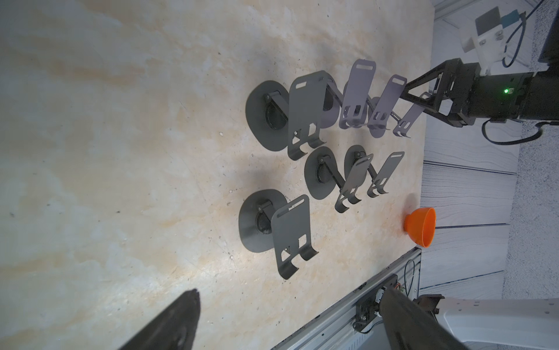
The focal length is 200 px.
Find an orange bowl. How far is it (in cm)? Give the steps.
Location: (420, 221)
Edges: (417, 243), (421, 208)
Span in pixels = sqrt((421 - 417)**2 + (243 - 208)**2) = 35 px
Physical span ~ 9.5 cm
Depth = focal length * physical span / span in pixels = 200 * 9.5 / 35 = 54.3 cm
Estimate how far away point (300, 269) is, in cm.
32.9
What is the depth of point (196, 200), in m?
0.215
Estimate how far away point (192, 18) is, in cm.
19.6
